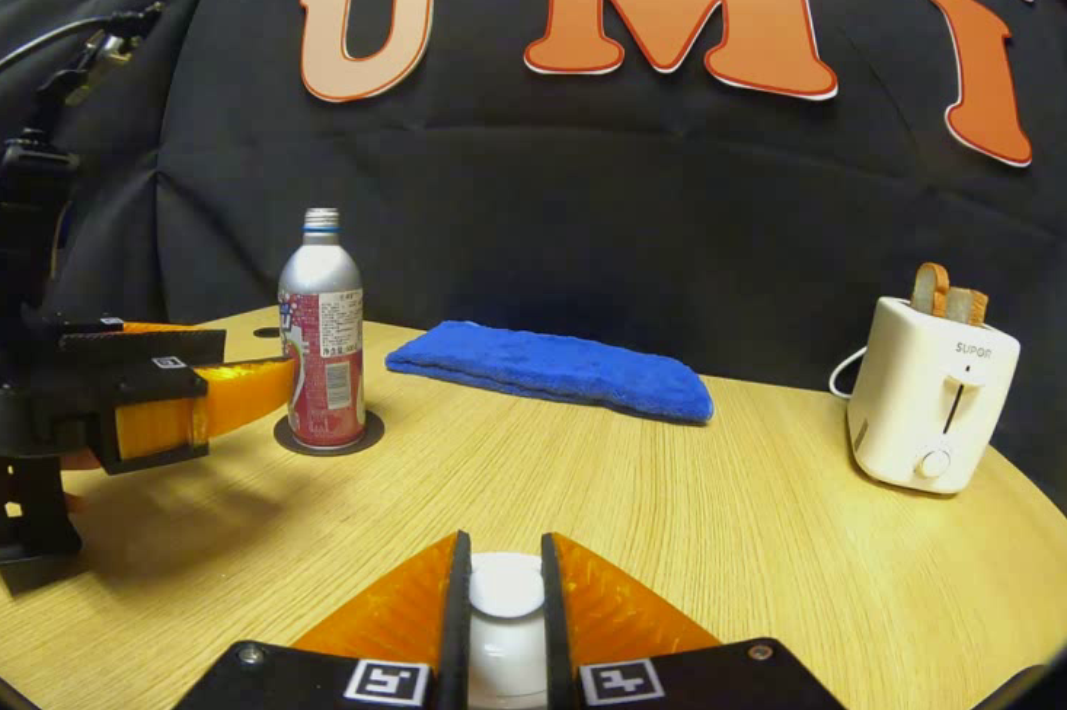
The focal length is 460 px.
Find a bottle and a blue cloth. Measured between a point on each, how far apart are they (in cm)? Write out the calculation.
Bottle: at (322, 332), depth ~ 32.3 cm
Blue cloth: at (552, 370), depth ~ 49.7 cm
Gap across the image ~ 19.1 cm
Depth gap = 49.7 - 32.3 = 17.4 cm
Straight-line distance = sqrt(gap across the image**2 + depth gap**2) = sqrt(19.1**2 + 17.4**2) = 25.8 cm
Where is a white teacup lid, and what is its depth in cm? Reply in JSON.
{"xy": [507, 591], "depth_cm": 11.5}
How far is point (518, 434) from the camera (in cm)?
40.5
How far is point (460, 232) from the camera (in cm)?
59.5
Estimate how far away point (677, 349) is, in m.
0.558
